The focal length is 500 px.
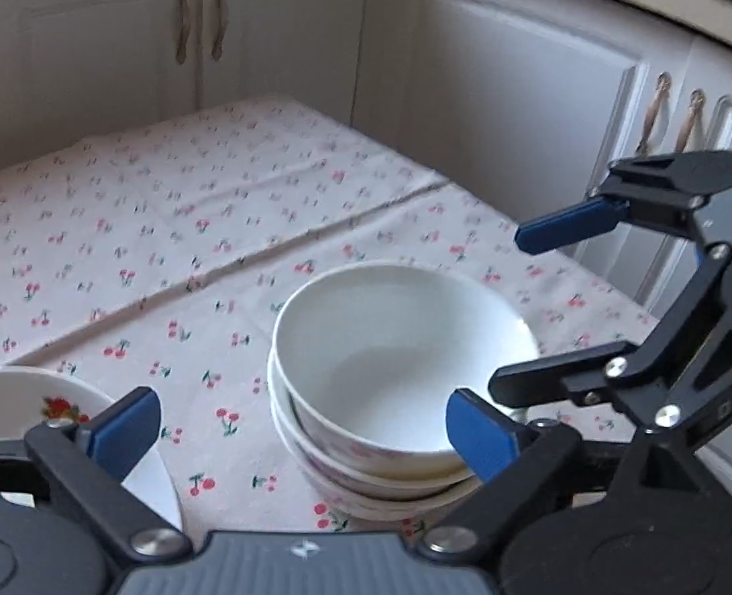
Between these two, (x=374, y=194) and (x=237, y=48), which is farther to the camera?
(x=237, y=48)

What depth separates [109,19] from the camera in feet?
1.905

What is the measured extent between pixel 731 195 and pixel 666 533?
178 mm

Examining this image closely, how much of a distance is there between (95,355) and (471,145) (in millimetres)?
788

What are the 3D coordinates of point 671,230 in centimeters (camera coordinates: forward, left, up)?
(19.1, -13.7, 2.8)

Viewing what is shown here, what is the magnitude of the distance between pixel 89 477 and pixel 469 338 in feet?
0.625

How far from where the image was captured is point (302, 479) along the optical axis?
0.243 m

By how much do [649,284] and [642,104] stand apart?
285 mm

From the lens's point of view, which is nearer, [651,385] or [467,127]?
[651,385]

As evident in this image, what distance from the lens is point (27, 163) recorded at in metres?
0.442

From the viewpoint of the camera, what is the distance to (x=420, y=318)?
24.7 centimetres

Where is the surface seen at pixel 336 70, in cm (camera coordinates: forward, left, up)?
(96.1, 5.3, 47.0)

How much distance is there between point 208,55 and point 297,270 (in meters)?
0.571

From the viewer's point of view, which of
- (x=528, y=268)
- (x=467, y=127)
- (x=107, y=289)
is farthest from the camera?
(x=467, y=127)

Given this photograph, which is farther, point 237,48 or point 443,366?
point 237,48

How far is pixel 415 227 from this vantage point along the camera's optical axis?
0.434m

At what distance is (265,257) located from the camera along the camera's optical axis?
1.222 feet

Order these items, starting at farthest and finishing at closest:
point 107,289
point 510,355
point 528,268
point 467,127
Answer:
point 467,127
point 528,268
point 107,289
point 510,355

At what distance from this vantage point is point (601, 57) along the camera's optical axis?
2.119 feet

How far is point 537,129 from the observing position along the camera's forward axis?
2.569 ft

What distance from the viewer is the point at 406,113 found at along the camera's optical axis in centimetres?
96.8

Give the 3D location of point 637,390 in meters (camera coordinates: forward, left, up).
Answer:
(0.134, -0.083, -0.029)

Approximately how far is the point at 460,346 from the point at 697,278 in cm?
12.1
